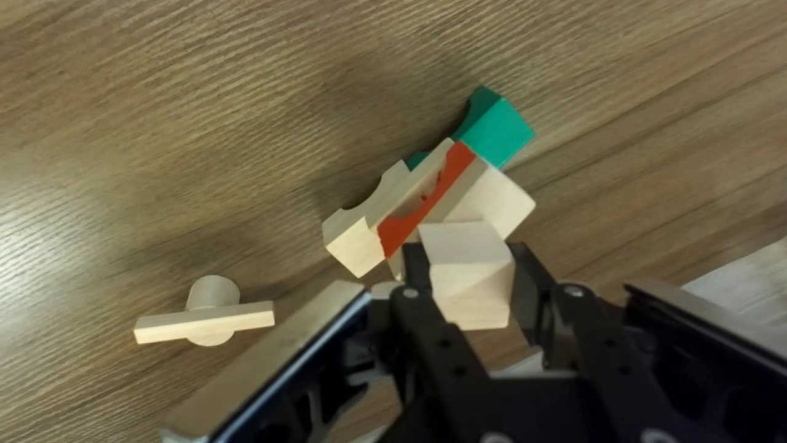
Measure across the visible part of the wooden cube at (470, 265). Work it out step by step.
True size: about 4.2 cm
Endpoints: (460, 222), (486, 329)
Size in the image = sqrt((486 - 460)^2 + (329 - 222)^2) = 110 px
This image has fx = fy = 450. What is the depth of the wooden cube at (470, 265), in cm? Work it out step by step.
Distance = focal length * true size / size in the image = 450 * 4.2 / 110 = 17.2 cm
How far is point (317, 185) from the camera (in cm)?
26.2
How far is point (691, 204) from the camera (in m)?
0.321
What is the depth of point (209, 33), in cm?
21.5
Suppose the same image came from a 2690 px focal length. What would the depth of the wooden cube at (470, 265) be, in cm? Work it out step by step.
Distance = focal length * true size / size in the image = 2690 * 4.2 / 110 = 102.7 cm
